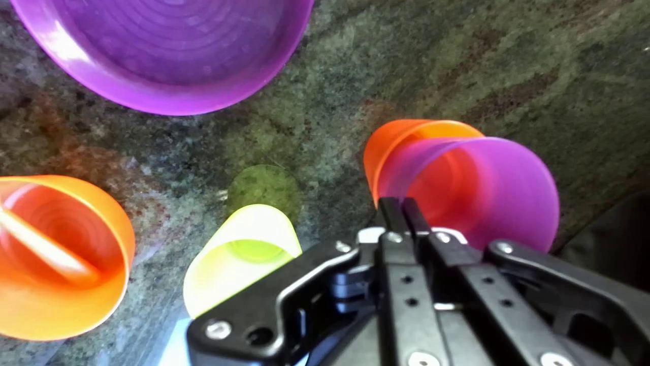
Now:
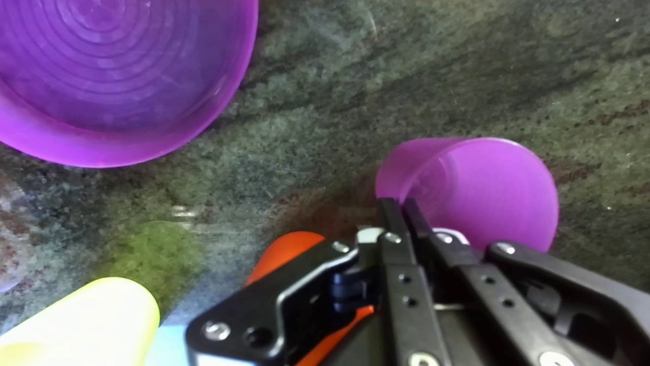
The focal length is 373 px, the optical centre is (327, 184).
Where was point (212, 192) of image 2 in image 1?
[307, 111]
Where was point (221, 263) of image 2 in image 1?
[330, 171]
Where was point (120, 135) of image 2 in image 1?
[221, 82]
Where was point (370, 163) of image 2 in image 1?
[436, 44]
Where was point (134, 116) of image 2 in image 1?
[228, 61]
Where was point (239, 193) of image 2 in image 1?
[330, 105]
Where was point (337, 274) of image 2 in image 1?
on the gripper
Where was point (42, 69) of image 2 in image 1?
[143, 42]
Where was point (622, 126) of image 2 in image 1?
out of view
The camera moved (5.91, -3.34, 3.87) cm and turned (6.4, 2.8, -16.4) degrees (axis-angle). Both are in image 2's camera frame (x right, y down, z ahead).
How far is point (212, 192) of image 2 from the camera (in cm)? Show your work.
In image 1: (307, 111)
Lens distortion: small
With the camera's turn undone = (307, 111) rotated by (-6.4, -2.8, 16.4) degrees = (305, 148)
Disparity in x = 305 - 212 = 93 px
Pixels from centre = 305 - 327 = -22 px
Depth = (focal length * move right - pixels from centre * move ahead) / disparity = (373 * 5.91 - (-22) * 3.87) / 93 = (2204.43 - (-85.14)) / 93 = 2289.57 / 93 = 24.6 cm
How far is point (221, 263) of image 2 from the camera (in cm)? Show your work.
In image 1: (330, 171)
Lens distortion: small
With the camera's turn undone = (330, 171) rotated by (-6.4, -2.8, 16.4) degrees = (310, 211)
Disparity in x = 310 - 221 = 89 px
Pixels from centre = 310 - 327 = -17 px
Depth = (focal length * move right - pixels from centre * move ahead) / disparity = (373 * 5.91 - (-17) * 3.87) / 89 = (2204.43 - (-65.79)) / 89 = 2270.22 / 89 = 25.5 cm
